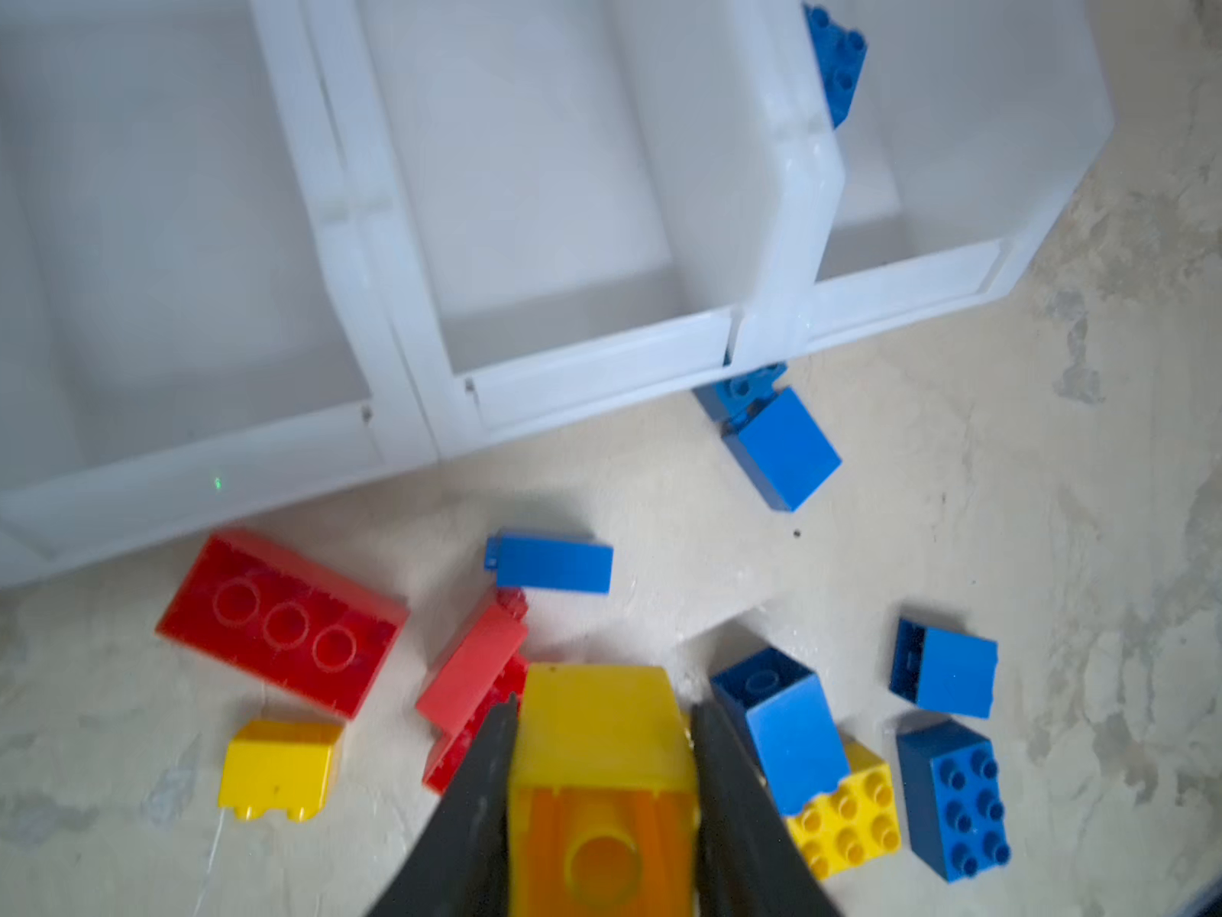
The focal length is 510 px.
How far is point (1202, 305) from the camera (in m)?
0.280
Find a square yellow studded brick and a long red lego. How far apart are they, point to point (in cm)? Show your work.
Square yellow studded brick: at (282, 756), depth ≈ 16.6 cm
Long red lego: at (263, 609), depth ≈ 16.3 cm
Offset in the image plane ≈ 4.5 cm
Depth offset = 16.6 - 16.3 = 0.3 cm
Total distance = sqrt(offset in the image plane^2 + depth offset^2) = sqrt(4.5^2 + 0.3^2) = 4.5 cm
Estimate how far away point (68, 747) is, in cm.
16.6
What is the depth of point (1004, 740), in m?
0.238
